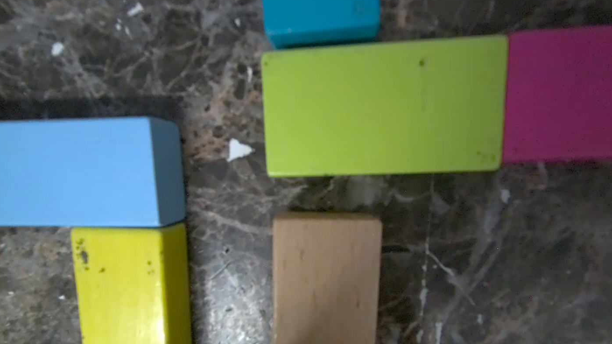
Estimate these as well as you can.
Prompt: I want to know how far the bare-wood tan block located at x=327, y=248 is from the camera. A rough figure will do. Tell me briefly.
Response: The z-distance from the camera to the bare-wood tan block located at x=327, y=248 is 3 in.

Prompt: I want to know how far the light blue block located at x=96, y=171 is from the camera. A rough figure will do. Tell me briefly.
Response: The z-distance from the camera to the light blue block located at x=96, y=171 is 3 in.

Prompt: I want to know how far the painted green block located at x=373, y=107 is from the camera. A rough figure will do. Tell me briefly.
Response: The z-distance from the camera to the painted green block located at x=373, y=107 is 3 in.

